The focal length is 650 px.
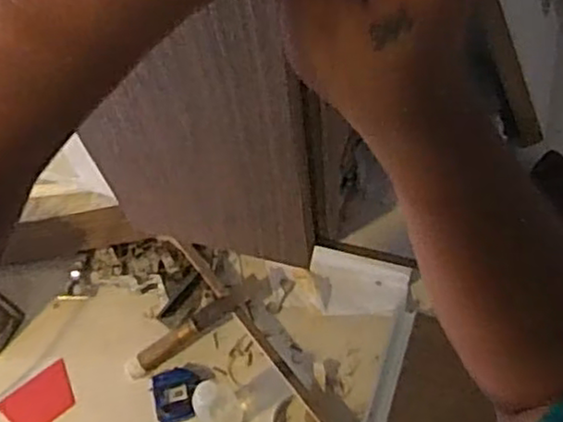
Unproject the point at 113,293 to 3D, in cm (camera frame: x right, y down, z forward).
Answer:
(-28.3, 13.6, 119.9)

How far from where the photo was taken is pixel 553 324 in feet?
1.089

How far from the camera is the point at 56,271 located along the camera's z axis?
1.213 metres

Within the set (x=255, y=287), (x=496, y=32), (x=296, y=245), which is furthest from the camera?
(x=255, y=287)

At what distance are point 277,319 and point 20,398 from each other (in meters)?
0.418

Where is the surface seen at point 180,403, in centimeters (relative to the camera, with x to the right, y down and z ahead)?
(-15.0, 29.6, 109.2)

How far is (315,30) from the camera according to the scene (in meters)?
0.215

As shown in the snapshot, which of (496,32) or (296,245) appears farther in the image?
(296,245)

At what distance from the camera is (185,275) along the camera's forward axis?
3.906 ft

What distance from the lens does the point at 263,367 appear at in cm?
111.9

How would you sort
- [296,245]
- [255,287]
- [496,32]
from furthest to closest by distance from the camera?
[255,287] > [296,245] > [496,32]

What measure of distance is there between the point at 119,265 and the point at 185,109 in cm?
84.3

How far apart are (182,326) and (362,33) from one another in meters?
0.980

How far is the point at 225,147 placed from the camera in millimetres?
440

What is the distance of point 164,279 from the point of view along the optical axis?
118.9 centimetres

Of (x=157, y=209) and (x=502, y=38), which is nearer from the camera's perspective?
(x=502, y=38)

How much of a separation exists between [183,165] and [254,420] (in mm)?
708

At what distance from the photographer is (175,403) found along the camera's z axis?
1.090 m

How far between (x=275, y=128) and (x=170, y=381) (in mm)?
803

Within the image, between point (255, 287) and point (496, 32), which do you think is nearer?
point (496, 32)

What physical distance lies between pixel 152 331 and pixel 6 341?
0.779ft

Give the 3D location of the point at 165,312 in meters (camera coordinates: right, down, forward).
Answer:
(-0.190, 0.168, 1.175)

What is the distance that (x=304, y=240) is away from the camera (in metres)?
0.533
